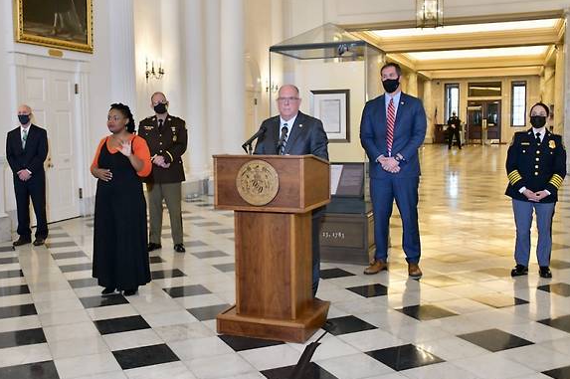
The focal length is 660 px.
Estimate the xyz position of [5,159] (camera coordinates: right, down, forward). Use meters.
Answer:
(-3.47, -0.37, 8.09)

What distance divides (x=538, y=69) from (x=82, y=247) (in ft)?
105

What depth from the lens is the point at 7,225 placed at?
25.7ft

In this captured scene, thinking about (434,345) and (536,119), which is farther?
(536,119)

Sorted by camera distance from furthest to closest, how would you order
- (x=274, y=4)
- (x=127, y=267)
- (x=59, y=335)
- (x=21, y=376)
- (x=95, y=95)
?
1. (x=274, y=4)
2. (x=95, y=95)
3. (x=127, y=267)
4. (x=59, y=335)
5. (x=21, y=376)

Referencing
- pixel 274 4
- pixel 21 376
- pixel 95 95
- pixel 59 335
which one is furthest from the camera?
pixel 274 4

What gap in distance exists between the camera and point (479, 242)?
7.62 metres

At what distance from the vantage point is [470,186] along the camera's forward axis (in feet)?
46.0

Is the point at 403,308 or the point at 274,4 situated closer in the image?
the point at 403,308

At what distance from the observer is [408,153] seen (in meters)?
5.64

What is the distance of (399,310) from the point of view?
4.84 metres

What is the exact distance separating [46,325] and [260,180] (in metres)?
1.94

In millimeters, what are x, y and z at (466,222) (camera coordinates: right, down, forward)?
(2512, 455, 9164)

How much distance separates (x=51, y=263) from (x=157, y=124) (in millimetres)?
1800

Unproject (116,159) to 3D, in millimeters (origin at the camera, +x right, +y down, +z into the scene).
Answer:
(-1326, -235, 5157)

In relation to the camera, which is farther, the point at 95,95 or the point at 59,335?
the point at 95,95

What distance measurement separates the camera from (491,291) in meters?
5.37

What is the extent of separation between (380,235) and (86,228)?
4643 mm

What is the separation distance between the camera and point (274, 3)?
17987mm

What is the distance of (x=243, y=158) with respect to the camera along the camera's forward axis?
3.93 m

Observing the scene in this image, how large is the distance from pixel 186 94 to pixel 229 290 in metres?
7.71

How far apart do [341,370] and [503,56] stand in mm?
28600

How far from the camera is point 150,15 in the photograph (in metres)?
11.7
